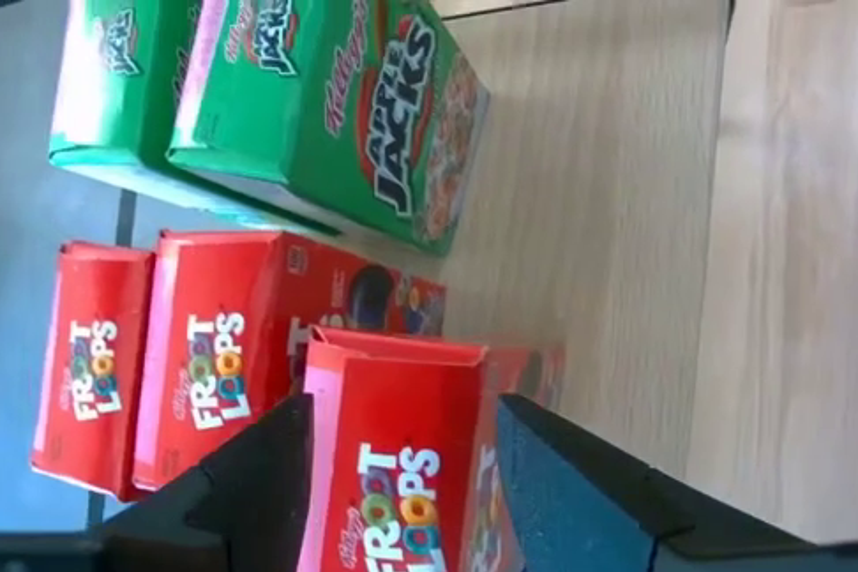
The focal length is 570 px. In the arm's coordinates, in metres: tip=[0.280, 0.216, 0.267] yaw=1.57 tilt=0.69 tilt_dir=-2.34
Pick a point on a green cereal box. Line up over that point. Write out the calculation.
Green cereal box: at (127, 46)
Going straight down, the gripper lands at: (413, 422)
Offset right in the image ≈ -0.085 m
Offset up in the image ≈ 0.102 m
Image right, in the arm's axes = (cos(yaw), sin(yaw)) = (cos(1.57), sin(1.57)) = (0.001, 1.000)
Image up, in the arm's axes = (-sin(yaw), cos(yaw)) = (-1.000, 0.001)
Move = offset right × image right + offset up × image up = -0.085 × (0.001, 1.000) + 0.102 × (-1.000, 0.001) = (-0.102, -0.085) m
Target = tip + move = (0.280, 0.216) + (-0.102, -0.085) = (0.178, 0.131) m
Distance to move = √((-0.102)² + (-0.085)²) = 0.133 m
Lined up already (within 0.02 m)? 0.133 ≥ 0.02, so no
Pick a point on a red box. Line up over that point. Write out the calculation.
Red box: at (99, 315)
Going straight down, the gripper lands at: (413, 422)
Offset right in the image ≈ -0.094 m
Offset up in the image ≈ 0.027 m
Image right, in the arm's axes = (cos(yaw), sin(yaw)) = (cos(1.57), sin(1.57)) = (0.001, 1.000)
Image up, in the arm's axes = (-sin(yaw), cos(yaw)) = (-1.000, 0.001)
Move = offset right × image right + offset up × image up = -0.094 × (0.001, 1.000) + 0.027 × (-1.000, 0.001) = (-0.027, -0.094) m
Target = tip + move = (0.280, 0.216) + (-0.027, -0.094) = (0.253, 0.122) m
Distance to move = √((-0.027)² + (-0.094)²) = 0.098 m
Lined up already (within 0.02 m)? 0.098 ≥ 0.02, so no
